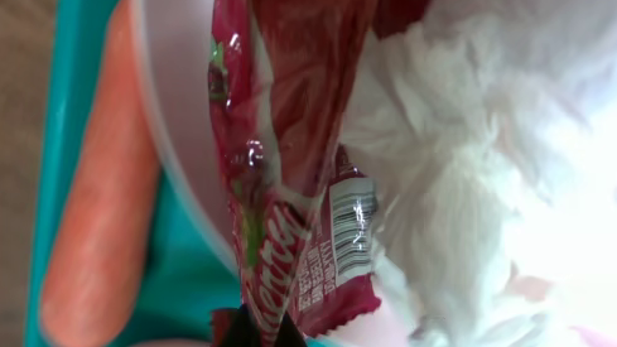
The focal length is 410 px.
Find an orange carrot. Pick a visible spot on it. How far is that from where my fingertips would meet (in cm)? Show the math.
Where the fingertips would meet: at (260, 324), depth ≈ 9.5 cm
Orange carrot: at (92, 280), depth ≈ 12.3 cm
Forward = object depth - fingertip depth = 12.3 - 9.5 = 2.8 cm
Right of the fingertips ≈ -5.1 cm
Down from the fingertips ≈ -0.3 cm
Straight-line distance = √(forward² + right² + down²) = √(2.8² + (-5.1)² + (-0.3)²) = 5.8 cm
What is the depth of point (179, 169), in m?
0.098
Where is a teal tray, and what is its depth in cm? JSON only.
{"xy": [191, 285], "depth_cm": 15.3}
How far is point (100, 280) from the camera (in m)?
0.123
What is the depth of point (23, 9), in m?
0.113
